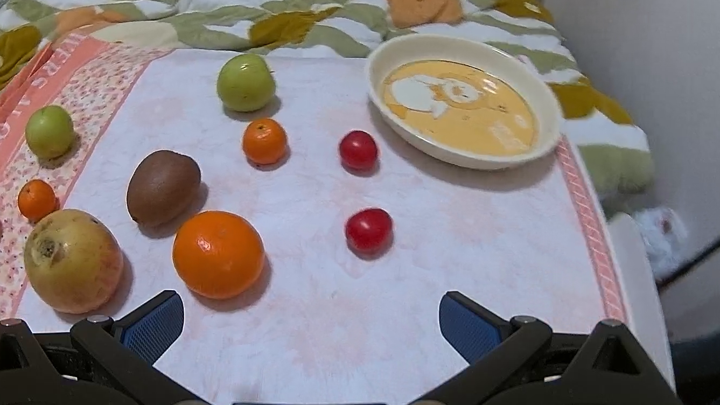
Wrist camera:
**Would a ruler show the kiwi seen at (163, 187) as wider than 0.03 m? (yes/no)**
Yes

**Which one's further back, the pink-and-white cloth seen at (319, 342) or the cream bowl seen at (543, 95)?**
Farther: the cream bowl

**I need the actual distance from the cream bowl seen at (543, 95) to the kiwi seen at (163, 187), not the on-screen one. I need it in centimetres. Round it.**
~37 cm

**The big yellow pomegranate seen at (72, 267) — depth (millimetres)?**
About 217 mm.

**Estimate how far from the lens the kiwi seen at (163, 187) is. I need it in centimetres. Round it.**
Somewhere near 28 cm.

